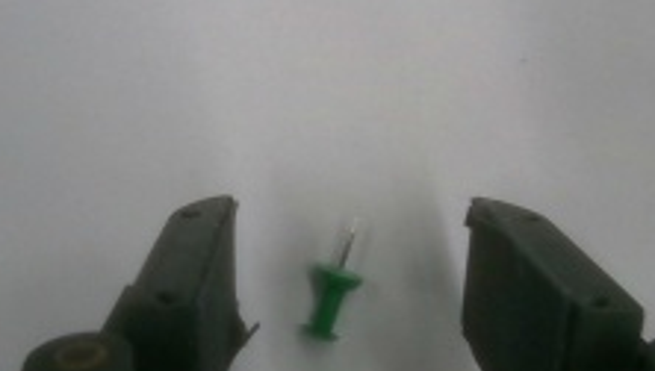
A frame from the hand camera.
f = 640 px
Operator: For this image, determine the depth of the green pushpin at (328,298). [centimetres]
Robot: 12.1 cm
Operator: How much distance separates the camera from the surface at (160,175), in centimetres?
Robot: 12.4 cm
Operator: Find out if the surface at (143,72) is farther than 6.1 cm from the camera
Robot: yep
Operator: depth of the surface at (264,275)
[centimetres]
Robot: 12.3 cm
